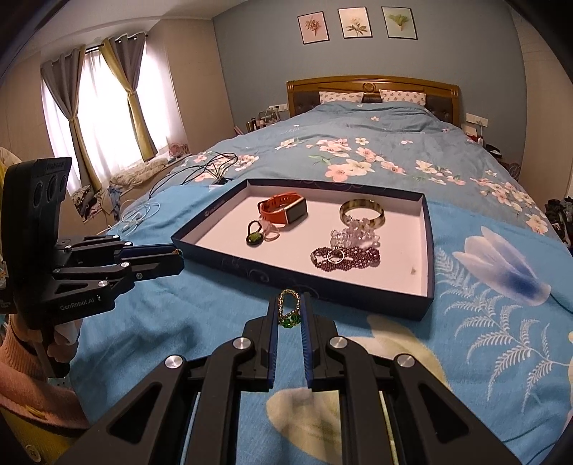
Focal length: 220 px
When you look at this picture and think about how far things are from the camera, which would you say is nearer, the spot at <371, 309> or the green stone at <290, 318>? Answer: the green stone at <290, 318>
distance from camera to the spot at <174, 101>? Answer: 6.0 feet
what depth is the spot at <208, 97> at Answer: 7.1 feet
